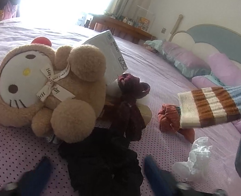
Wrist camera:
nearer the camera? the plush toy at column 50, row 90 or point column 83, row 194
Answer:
Point column 83, row 194
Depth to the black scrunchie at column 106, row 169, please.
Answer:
Approx. 3.7 inches
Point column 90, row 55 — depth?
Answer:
Approx. 4.5 inches
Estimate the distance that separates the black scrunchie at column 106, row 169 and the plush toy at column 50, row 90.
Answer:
Approx. 3.1 inches
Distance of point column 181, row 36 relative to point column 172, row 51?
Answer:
Approx. 25.8 inches
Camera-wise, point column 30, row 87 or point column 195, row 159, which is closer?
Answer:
Point column 30, row 87
